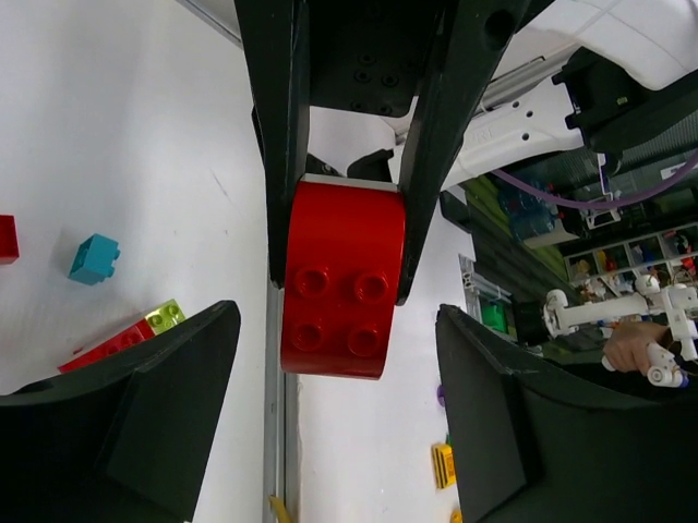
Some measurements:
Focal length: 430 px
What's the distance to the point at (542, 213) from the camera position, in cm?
It's 413 cm away.
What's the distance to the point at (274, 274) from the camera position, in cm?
It's 13 cm away.
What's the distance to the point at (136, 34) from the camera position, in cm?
It's 46 cm away.
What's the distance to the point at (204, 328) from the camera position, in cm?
It's 12 cm away.
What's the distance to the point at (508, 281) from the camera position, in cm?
It's 377 cm away.
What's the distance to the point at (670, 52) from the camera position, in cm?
It's 30 cm away.
